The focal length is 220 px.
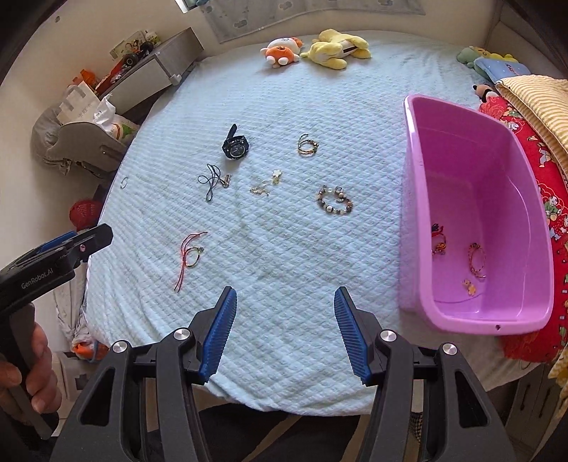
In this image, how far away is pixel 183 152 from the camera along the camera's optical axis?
1.952 ft

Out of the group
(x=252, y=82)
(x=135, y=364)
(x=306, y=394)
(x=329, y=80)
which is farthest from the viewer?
(x=252, y=82)

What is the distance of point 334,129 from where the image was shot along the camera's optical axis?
0.486 metres

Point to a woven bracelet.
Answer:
(476, 259)

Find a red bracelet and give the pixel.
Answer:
[438, 242]

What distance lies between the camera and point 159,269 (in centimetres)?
47.3

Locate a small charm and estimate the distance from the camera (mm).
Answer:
(469,286), 302 mm

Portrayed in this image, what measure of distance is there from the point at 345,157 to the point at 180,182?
1.465 feet

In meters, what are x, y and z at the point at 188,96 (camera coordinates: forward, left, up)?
(0.740, 0.432, 0.652)

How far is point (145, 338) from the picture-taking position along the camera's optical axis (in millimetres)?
416

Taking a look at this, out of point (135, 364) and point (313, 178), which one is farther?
point (313, 178)

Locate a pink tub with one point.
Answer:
(476, 220)

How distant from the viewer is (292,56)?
2.011 feet

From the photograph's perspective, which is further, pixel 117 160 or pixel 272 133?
pixel 117 160

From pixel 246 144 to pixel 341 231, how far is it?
1.071 ft

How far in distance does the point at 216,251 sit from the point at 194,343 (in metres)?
0.387

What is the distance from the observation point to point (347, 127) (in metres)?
0.479

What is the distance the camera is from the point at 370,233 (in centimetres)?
38.7

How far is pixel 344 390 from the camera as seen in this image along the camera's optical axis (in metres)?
0.304

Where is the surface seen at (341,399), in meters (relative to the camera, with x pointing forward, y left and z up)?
(0.300, -0.098, -0.275)

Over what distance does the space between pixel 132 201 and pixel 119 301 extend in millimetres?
335
